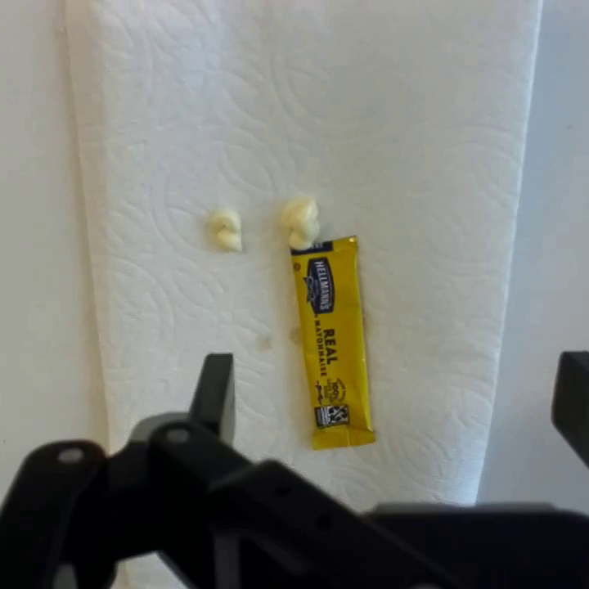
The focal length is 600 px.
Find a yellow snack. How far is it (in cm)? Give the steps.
Location: (334, 351)
Edge pixels: (302, 345), (365, 340)
Span in the image = sqrt((365 - 302)^2 + (345 - 340)^2) = 63 px
Physical span: about 2.8 cm
Distance = focal length * physical span / span in the image = 600 * 2.8 / 63 = 26.7 cm
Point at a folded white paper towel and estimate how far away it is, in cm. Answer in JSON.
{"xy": [405, 123], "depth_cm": 23.3}
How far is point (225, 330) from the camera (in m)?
0.272
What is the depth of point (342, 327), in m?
0.267
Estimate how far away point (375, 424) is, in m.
0.284
